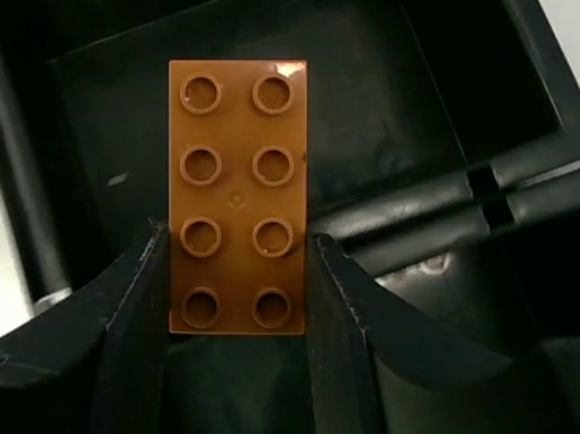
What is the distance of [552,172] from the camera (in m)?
0.17

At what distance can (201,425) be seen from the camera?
23.6cm

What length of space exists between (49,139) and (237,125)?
4.35 inches

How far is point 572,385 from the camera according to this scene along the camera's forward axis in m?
0.04

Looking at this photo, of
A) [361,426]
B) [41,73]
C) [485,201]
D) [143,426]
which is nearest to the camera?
[361,426]

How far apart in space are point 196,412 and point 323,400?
5.36 inches

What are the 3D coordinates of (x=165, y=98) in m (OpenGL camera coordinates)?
(-0.050, 0.047, -0.243)

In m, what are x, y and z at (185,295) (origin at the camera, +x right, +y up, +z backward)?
(-0.023, -0.017, -0.139)

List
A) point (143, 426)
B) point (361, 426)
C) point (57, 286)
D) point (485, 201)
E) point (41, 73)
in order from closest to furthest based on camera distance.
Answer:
point (361, 426) → point (143, 426) → point (485, 201) → point (57, 286) → point (41, 73)

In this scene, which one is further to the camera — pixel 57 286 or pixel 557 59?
pixel 57 286

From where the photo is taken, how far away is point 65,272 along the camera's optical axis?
19.8 cm

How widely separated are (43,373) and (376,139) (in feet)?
0.63

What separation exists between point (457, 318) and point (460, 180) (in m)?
0.09

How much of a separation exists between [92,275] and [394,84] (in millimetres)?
136

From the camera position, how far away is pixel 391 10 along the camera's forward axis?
248 mm

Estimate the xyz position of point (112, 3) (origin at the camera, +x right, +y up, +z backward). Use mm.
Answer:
(-65, 78, -218)

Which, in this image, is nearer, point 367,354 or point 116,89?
point 367,354

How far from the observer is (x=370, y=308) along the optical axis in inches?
3.83

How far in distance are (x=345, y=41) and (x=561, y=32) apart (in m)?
0.09

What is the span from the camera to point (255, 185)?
0.14m

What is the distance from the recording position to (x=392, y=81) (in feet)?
0.81

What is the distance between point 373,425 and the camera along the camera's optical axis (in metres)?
0.07
